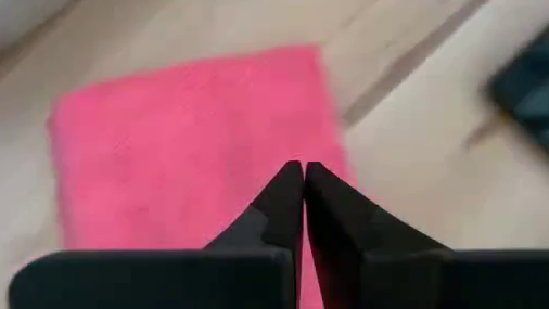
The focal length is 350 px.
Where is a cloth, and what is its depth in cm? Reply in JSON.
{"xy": [194, 145], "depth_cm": 20.8}
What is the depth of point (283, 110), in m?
0.206
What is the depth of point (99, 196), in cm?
20.6
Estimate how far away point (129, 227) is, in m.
0.203
